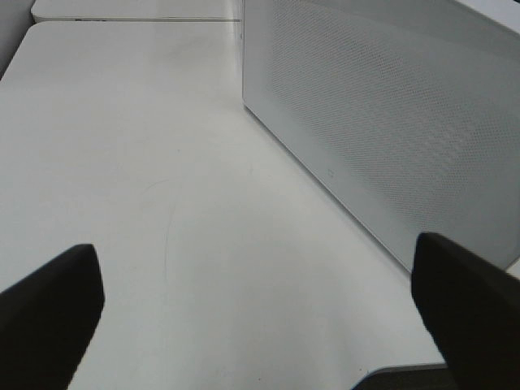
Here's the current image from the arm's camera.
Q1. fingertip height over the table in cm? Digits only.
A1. 24.2

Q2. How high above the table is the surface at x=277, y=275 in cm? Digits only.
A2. 0.0

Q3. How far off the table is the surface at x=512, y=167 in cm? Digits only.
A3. 17.0

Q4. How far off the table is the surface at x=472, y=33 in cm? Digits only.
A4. 23.1

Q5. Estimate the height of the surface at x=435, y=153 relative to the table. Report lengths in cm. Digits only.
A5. 14.2

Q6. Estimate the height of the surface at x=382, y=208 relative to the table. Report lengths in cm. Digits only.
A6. 5.0

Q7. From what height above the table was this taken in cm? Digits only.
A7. 35.4

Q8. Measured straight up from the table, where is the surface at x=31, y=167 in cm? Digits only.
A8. 0.0

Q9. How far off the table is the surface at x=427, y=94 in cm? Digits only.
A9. 17.9

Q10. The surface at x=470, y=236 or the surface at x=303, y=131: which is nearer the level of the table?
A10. surface at x=303, y=131

